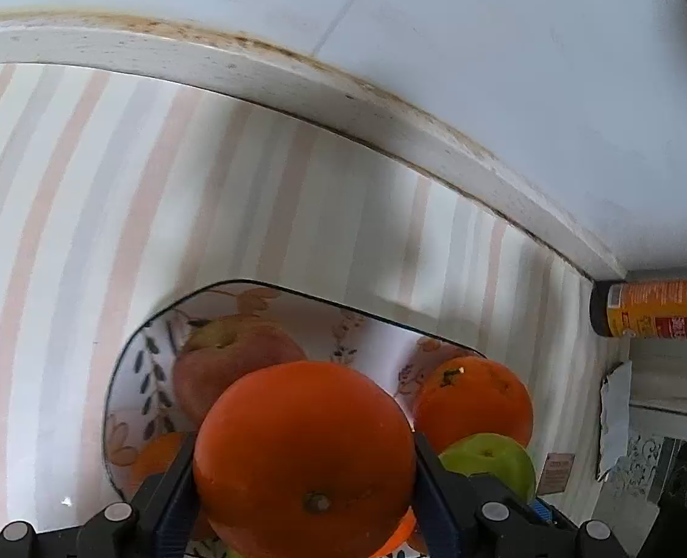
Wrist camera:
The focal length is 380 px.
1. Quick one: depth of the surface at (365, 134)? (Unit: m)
It's 0.247 m away.
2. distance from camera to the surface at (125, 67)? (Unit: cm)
I'd say 18.2 cm.
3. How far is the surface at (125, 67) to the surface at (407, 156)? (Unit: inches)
The distance is about 8.0 in.
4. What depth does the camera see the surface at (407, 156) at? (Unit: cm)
Close to 26.3 cm.
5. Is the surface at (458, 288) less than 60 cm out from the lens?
yes
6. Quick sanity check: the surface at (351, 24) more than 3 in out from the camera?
yes
